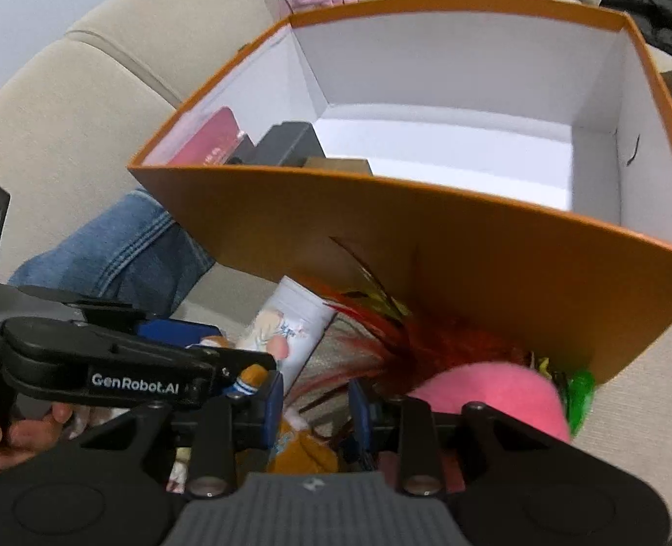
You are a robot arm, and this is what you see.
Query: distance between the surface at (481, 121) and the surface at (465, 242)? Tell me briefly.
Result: About 8.5 inches, straight-line.
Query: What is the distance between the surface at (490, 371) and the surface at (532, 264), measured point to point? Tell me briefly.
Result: Roughly 1.6 inches in a straight line.
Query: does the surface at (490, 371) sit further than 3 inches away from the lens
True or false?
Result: True.
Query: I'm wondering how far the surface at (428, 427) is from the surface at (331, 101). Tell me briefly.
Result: About 14.1 inches.
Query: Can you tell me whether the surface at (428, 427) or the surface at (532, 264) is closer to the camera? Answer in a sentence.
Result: The surface at (428, 427) is closest.
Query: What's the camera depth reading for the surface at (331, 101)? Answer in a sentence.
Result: The depth is 14.1 inches.
